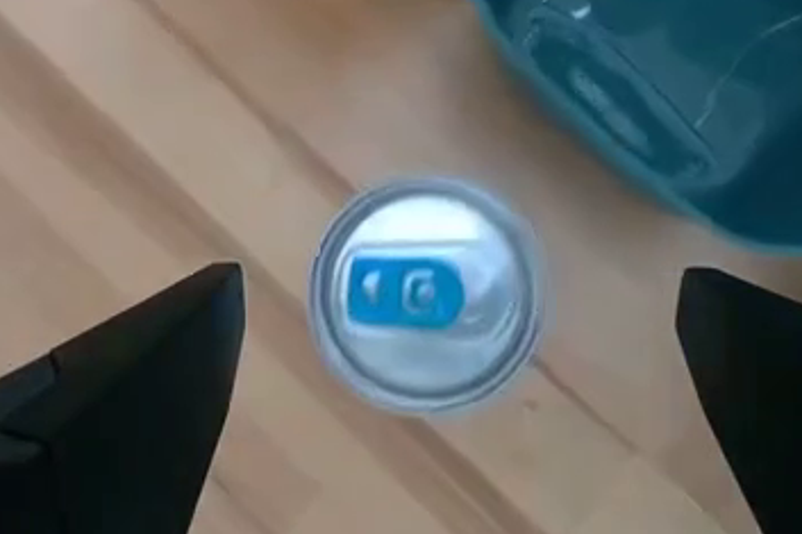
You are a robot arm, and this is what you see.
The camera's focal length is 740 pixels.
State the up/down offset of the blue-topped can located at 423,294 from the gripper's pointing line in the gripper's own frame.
Down 0.027 m.
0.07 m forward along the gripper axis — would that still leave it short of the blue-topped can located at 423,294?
Nope.
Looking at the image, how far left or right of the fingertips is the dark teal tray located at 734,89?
Right 0.124 m.
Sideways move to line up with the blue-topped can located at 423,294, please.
Left 0.004 m.
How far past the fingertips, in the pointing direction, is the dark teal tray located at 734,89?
0.188 m.
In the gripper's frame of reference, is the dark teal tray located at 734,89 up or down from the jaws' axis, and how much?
Down 0.020 m.
